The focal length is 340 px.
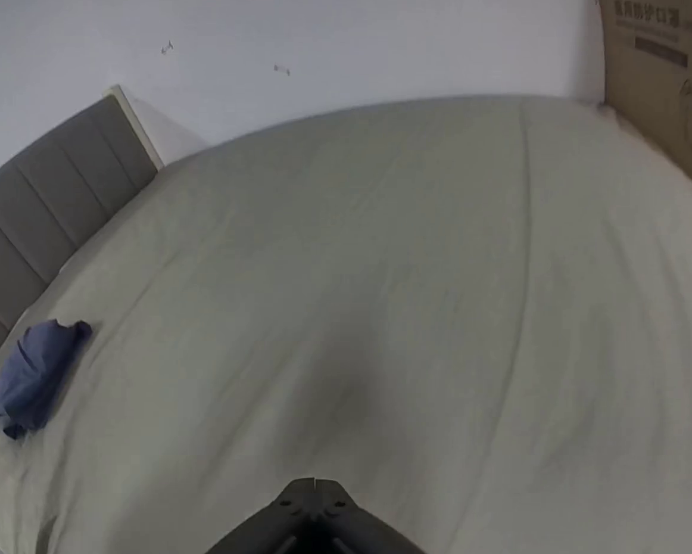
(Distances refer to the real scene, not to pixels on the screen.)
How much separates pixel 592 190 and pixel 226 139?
1064 mm

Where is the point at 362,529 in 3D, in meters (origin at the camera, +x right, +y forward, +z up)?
(0.006, 0.067, -0.061)

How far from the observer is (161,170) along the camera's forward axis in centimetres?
110.3

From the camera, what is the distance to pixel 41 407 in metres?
0.308

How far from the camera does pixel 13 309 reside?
572 mm

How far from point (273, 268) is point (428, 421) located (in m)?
0.257

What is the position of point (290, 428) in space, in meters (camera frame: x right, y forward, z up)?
(-0.041, 0.236, -0.114)

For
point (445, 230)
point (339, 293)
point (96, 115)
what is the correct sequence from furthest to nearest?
point (96, 115) → point (445, 230) → point (339, 293)

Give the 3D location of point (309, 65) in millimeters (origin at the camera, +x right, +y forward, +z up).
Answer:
(-89, 878, 623)

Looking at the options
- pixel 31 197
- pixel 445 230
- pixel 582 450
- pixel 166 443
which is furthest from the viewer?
pixel 31 197

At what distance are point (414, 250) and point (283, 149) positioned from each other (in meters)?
0.534

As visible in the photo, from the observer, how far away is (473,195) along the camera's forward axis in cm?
42.0

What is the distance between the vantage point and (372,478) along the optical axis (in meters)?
0.195

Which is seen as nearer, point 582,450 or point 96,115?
point 582,450

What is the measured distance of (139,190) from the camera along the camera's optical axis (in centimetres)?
102.3

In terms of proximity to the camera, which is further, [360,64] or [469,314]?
[360,64]

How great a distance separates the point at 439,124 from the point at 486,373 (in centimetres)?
59.1

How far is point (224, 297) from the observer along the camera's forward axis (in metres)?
0.381

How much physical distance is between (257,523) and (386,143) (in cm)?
65.0

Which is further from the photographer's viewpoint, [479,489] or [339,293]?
[339,293]

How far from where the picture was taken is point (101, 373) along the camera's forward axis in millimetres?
337

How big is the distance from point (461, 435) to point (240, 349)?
21.5 centimetres

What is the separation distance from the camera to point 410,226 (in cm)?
39.7
